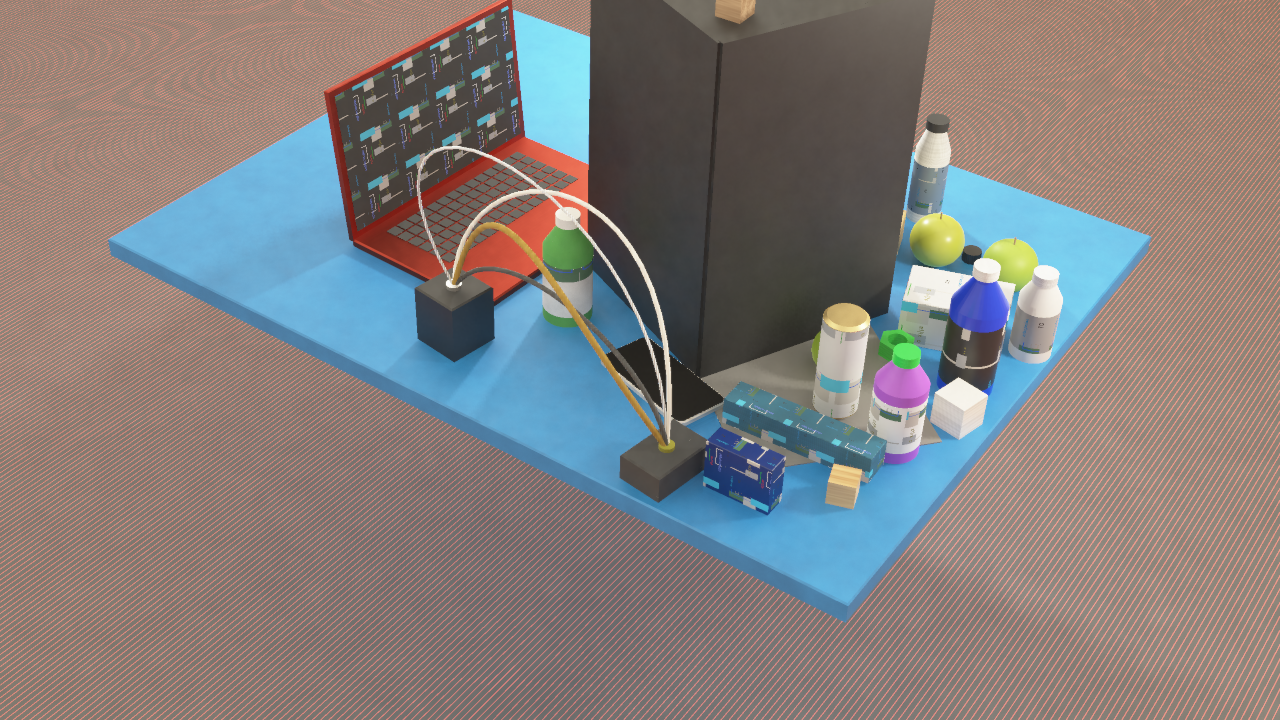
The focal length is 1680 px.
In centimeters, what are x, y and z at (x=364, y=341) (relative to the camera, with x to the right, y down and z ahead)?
(-33.5, -2.2, 203.5)

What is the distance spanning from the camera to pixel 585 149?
240.4 centimetres

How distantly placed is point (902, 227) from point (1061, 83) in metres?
1.922

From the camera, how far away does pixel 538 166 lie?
2.339 metres

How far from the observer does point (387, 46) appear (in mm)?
3994

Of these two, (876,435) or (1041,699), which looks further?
(1041,699)

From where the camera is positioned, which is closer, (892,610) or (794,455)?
(794,455)

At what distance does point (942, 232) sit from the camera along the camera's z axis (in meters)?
2.155

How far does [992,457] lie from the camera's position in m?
2.889

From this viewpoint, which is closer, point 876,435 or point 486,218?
point 876,435

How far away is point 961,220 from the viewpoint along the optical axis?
2288mm

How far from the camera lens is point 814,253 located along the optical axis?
197.7 centimetres

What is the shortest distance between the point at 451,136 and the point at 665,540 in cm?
79.1

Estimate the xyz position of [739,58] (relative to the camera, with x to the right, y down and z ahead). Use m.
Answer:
(0.104, -0.314, 1.747)

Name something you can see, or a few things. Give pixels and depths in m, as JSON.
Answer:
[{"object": "bottle", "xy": [929, 169], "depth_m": 2.224}, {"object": "can", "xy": [840, 360], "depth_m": 1.887}]

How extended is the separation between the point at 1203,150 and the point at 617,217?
212.8cm

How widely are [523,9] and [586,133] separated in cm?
182.4

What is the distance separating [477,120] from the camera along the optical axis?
7.575ft
